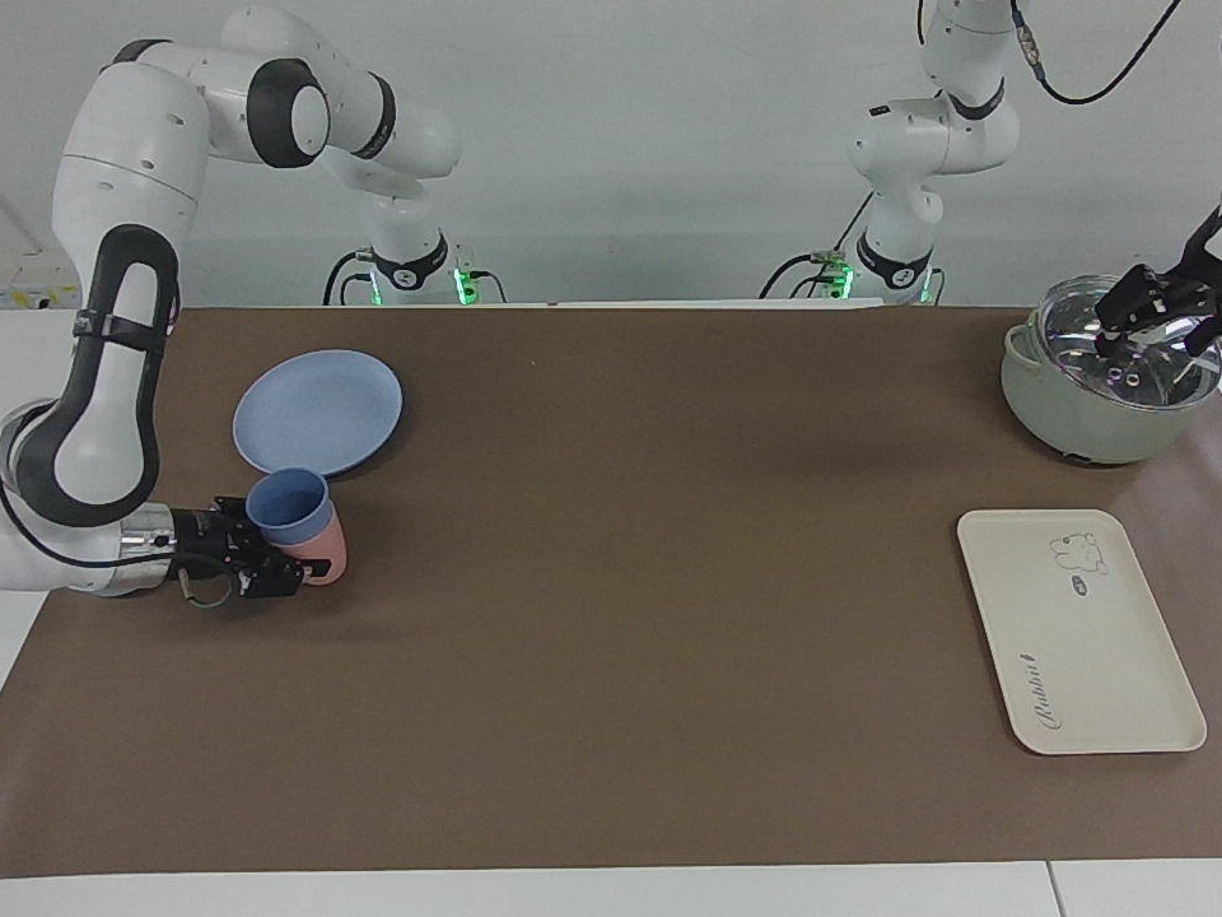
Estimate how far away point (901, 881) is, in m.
0.780
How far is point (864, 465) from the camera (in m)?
1.079
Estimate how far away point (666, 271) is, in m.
1.998
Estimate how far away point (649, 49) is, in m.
1.531
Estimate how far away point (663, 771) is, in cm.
84.1
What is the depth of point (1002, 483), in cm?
106.4
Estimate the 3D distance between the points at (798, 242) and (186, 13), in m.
1.346
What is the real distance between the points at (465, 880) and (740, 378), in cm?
73.6
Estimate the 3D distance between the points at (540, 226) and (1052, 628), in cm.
140.7
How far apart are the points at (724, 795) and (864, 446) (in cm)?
51.2
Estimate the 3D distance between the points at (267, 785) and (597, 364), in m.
0.680
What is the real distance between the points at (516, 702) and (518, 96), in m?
1.253
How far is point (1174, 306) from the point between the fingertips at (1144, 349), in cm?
8.2
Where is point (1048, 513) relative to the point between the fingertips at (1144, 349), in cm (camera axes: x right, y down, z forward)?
4.8, 17.6, 28.1
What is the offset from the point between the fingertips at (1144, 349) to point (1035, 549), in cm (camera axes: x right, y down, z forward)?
1.9, 22.0, 25.5
